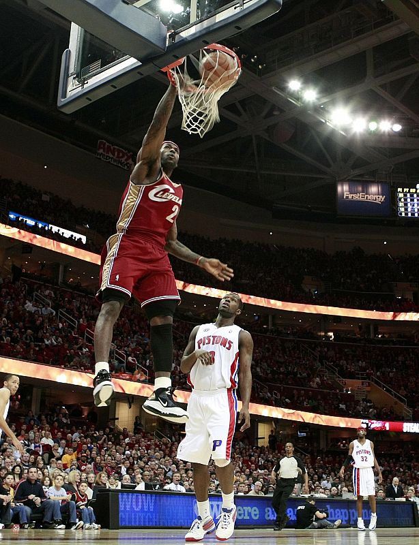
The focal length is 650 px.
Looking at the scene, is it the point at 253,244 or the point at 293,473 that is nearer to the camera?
the point at 293,473

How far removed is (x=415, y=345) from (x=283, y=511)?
26189 mm

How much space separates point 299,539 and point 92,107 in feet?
83.9

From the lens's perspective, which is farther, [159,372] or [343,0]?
[343,0]

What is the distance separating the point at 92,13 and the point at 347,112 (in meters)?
23.2

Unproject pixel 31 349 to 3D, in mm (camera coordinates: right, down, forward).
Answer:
(-5680, 2475, 20875)

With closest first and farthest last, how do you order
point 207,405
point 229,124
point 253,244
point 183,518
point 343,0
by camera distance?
1. point 207,405
2. point 183,518
3. point 343,0
4. point 229,124
5. point 253,244

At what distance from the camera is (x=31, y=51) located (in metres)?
25.0

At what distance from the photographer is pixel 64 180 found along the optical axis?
31391mm

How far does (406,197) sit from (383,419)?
420 inches

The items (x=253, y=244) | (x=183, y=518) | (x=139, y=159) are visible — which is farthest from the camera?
(x=253, y=244)

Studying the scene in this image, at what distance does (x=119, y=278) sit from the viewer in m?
4.84

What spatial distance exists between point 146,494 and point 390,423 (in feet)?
74.0

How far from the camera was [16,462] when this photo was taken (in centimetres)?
1284

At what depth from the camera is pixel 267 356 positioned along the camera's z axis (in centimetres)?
3256

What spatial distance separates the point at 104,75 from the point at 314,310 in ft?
98.5

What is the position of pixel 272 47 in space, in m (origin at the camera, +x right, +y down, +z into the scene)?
(2.34, -8.37, 24.25)

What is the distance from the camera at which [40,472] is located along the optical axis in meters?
12.4

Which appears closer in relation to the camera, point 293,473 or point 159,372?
point 159,372

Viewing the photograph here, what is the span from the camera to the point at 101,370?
454 centimetres

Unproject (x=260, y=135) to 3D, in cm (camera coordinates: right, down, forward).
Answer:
(235, -633, 3022)

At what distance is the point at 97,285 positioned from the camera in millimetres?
33406

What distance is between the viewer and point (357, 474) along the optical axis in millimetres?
12922
